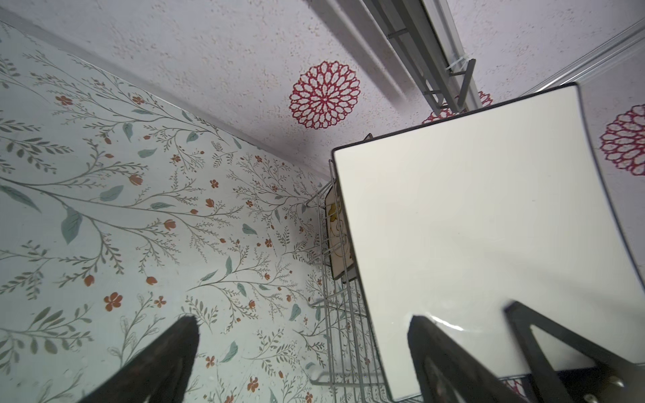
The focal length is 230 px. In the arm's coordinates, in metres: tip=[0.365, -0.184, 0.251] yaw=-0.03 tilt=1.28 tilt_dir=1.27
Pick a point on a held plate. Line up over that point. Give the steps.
Held plate: pixel (471, 227)
Going straight down, the gripper lands at: (137, 377)
Gap right in the picture ~ 0.186 m
Gap up in the picture ~ 0.106 m
Picture right, in the arm's axes = (cos(yaw), sin(yaw)) = (cos(-0.03), sin(-0.03)) = (1.000, -0.030)
Picture up, in the arm's axes = (-sin(yaw), cos(yaw)) = (0.030, 1.000)
Move = gap right * picture right + gap up * picture up = 0.186 * (1.000, -0.030) + 0.106 * (0.030, 1.000) = (0.189, 0.100) m
New position = tip + move = (0.365, -0.184) + (0.189, 0.100) = (0.554, -0.084) m
Length of the move = sqrt(0.189**2 + 0.100**2) = 0.214 m
Lined up before the move (within 0.02 m)? 0.214 >= 0.02, so no
